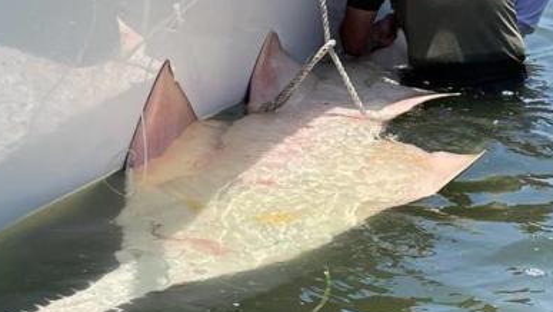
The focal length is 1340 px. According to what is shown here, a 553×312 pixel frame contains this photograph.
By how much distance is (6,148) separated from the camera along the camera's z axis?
3.87m

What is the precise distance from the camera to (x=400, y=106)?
587 cm

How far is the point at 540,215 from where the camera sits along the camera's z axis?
4619mm

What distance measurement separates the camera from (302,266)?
155 inches

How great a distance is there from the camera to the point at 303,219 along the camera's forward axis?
14.1 ft

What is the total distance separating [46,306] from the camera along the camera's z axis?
351cm

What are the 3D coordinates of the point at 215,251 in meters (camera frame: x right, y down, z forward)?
(-0.18, 0.28, 3.94)

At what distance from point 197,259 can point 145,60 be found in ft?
3.02

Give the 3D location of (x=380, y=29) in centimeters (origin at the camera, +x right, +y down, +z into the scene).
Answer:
(52, -63, 671)

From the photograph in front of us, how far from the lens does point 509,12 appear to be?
654 cm

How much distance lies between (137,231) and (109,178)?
44 centimetres

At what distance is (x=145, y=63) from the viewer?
14.8ft

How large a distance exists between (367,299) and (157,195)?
3.15 feet

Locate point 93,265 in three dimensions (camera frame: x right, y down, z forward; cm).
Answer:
(-52, 31, 379)

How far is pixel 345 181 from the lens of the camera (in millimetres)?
4707

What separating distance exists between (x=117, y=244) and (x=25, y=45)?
0.64 metres

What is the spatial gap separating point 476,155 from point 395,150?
0.38 meters

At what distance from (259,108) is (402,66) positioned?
1.37 metres

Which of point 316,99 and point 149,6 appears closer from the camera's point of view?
point 149,6

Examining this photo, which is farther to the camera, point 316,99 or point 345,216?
point 316,99
